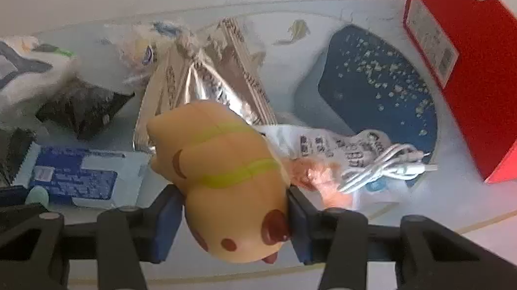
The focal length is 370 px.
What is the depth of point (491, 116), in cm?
21.3
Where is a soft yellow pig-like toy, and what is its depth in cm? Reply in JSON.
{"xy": [228, 185], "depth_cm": 12.4}
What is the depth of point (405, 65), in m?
0.32
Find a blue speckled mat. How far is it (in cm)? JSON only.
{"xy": [380, 87], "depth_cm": 29.6}
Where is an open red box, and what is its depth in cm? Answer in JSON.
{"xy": [488, 78], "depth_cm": 21.5}
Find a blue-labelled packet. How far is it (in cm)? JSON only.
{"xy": [80, 176], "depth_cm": 23.2}
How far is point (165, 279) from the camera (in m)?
0.20
